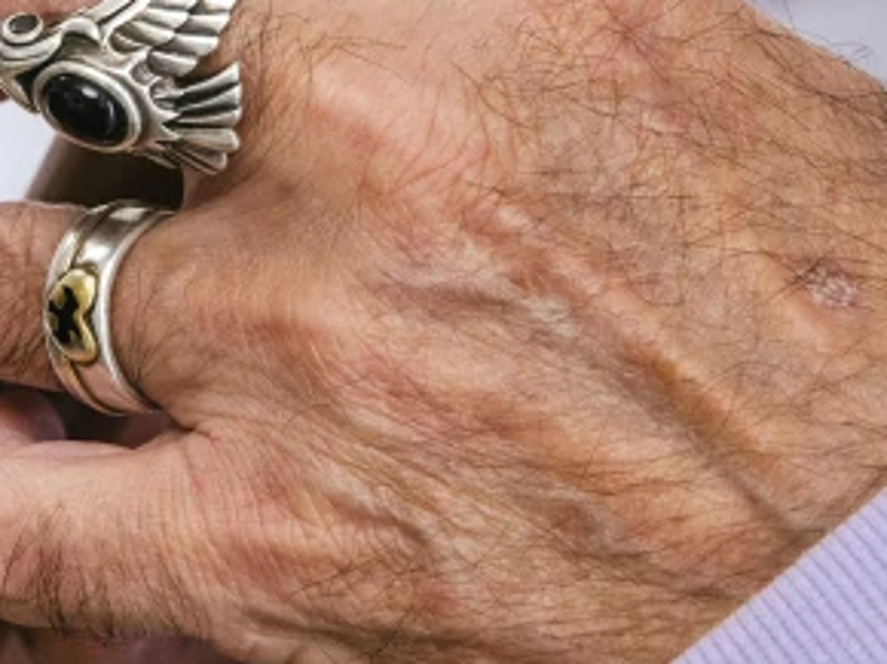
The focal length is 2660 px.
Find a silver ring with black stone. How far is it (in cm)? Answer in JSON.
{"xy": [136, 59], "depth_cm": 28.5}
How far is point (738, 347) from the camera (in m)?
0.29
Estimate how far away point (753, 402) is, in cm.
28.6
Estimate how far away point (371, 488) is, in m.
0.29
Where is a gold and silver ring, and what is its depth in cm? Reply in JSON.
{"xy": [93, 307], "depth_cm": 30.2}
